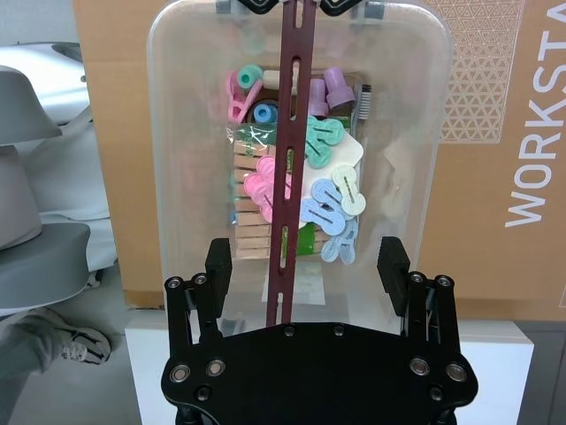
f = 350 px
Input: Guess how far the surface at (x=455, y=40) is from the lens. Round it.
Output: 34 cm
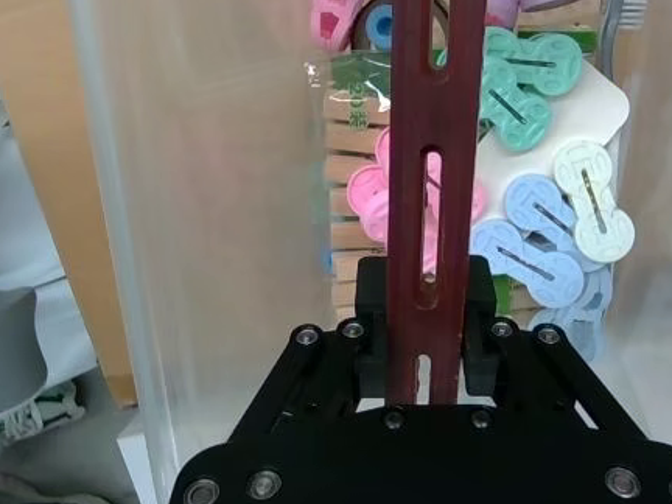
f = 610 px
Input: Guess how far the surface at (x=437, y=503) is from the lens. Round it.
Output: 11 cm
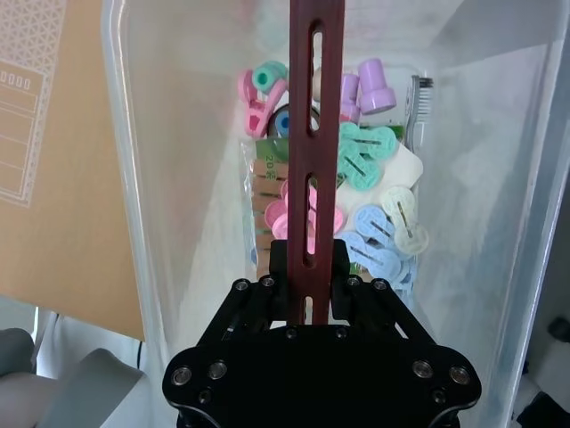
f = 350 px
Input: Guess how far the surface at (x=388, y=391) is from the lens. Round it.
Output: 10 cm
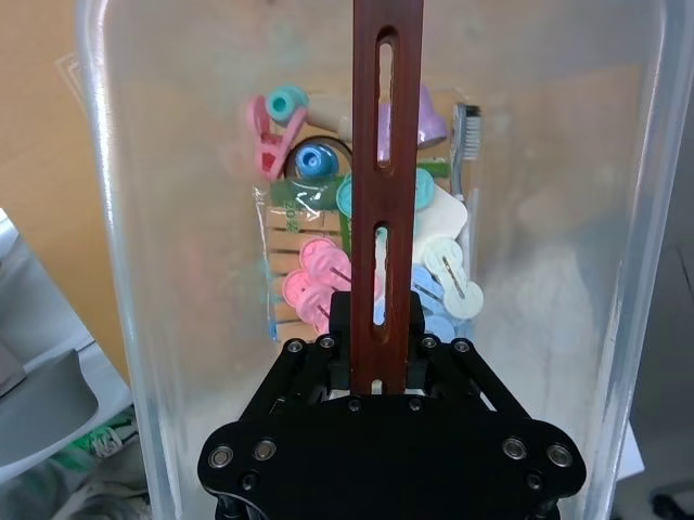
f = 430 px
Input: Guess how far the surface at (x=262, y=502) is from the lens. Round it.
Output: 10 cm
